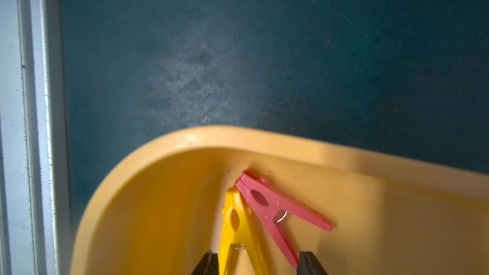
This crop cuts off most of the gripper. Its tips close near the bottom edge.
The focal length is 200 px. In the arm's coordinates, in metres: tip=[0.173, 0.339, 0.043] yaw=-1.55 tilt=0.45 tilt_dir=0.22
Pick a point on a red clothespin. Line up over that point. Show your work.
Red clothespin: pixel (274, 212)
Going straight down, the gripper lands at: (261, 239)
Error right in the picture ≈ 0.008 m
Error up in the picture ≈ 0.017 m
Picture right, in the arm's axes = (cos(yaw), sin(yaw)) = (cos(-1.55), sin(-1.55)) = (0.021, -1.000)
Picture up, in the arm's axes = (-sin(yaw), cos(yaw)) = (1.000, 0.021)
Move = error right * picture right + error up * picture up = 0.008 * (0.021, -1.000) + 0.017 * (1.000, 0.021) = (0.017, -0.008) m
Goal = tip + move = (0.173, 0.339) + (0.017, -0.008) = (0.190, 0.331) m
Distance to move = sqrt(0.017^2 + (-0.008)^2) = 0.019 m
Already lined up (within 0.02 m)? 0.019 < 0.02, so yes
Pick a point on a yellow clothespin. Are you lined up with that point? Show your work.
Yellow clothespin: pixel (240, 237)
Going straight down, the gripper lands at: (261, 239)
Error right in the picture ≈ -0.013 m
Error up in the picture ≈ 0.001 m
Picture right, in the arm's axes = (cos(yaw), sin(yaw)) = (cos(-1.55), sin(-1.55)) = (0.021, -1.000)
Picture up, in the arm's axes = (-sin(yaw), cos(yaw)) = (1.000, 0.021)
Move = error right * picture right + error up * picture up = -0.013 * (0.021, -1.000) + 0.001 * (1.000, 0.021) = (0.001, 0.013) m
Goal = tip + move = (0.173, 0.339) + (0.001, 0.013) = (0.174, 0.352) m
Distance to move = sqrt(0.001^2 + 0.013^2) = 0.013 m
Lined up (within 0.02 m)? 0.013 < 0.02, so yes
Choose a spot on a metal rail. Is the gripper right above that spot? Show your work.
Metal rail: pixel (12, 162)
Going straight down, the gripper lands at: (261, 239)
Error right in the picture ≈ -0.180 m
Error up in the picture ≈ 0.043 m
Picture right, in the arm's axes = (cos(yaw), sin(yaw)) = (cos(-1.55), sin(-1.55)) = (0.021, -1.000)
Picture up, in the arm's axes = (-sin(yaw), cos(yaw)) = (1.000, 0.021)
Move = error right * picture right + error up * picture up = -0.180 * (0.021, -1.000) + 0.043 * (1.000, 0.021) = (0.039, 0.181) m
Goal = tip + move = (0.173, 0.339) + (0.039, 0.181) = (0.212, 0.520) m
Distance to move = sqrt(0.039^2 + 0.181^2) = 0.185 m
Lined up (within 0.02 m)? 0.185 >= 0.02, so no
